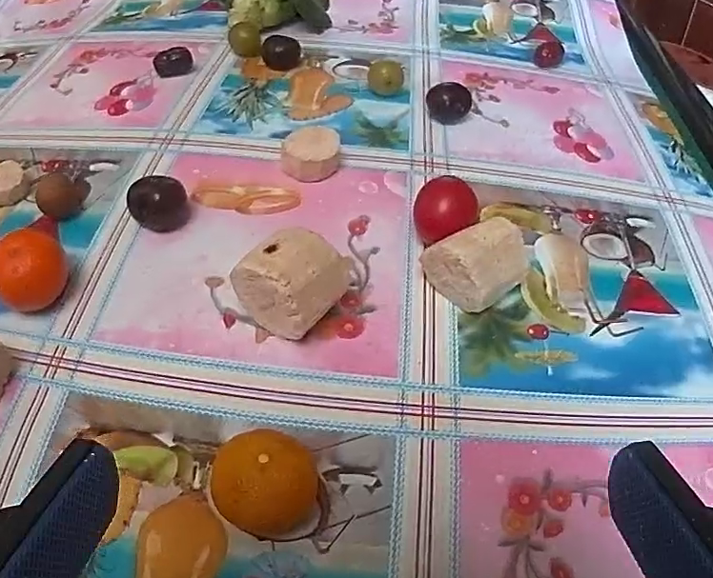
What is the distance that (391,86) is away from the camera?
351mm

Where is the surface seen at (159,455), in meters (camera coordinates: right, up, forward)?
(-0.067, -0.057, 0.188)

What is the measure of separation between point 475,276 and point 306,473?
102 millimetres

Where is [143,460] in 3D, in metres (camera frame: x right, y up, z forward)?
(-0.073, -0.059, 0.186)

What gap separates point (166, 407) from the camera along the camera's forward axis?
201 millimetres

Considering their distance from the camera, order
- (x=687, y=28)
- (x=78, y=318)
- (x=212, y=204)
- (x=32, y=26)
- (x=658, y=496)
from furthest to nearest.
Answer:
(x=687, y=28) > (x=32, y=26) > (x=212, y=204) > (x=78, y=318) > (x=658, y=496)

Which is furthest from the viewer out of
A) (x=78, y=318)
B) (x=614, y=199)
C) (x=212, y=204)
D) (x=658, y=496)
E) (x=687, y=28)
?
(x=687, y=28)

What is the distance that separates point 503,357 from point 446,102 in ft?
0.56

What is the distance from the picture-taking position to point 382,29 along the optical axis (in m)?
0.44

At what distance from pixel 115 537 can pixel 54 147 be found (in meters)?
0.24

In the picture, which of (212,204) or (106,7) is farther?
(106,7)

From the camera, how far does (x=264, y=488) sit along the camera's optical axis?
159 mm

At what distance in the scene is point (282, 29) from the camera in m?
0.42

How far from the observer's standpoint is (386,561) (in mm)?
168

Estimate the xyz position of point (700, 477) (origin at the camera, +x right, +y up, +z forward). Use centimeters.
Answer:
(13.1, -7.3, 18.8)

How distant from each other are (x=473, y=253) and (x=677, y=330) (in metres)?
0.11

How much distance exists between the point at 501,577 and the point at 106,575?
12.4 centimetres

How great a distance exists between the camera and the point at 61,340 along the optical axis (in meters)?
0.22

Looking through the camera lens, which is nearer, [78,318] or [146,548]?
[146,548]

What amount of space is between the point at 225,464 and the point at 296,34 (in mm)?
356

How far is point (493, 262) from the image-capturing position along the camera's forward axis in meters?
0.23

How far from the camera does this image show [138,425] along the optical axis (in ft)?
0.64

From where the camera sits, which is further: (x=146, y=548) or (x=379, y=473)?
(x=379, y=473)
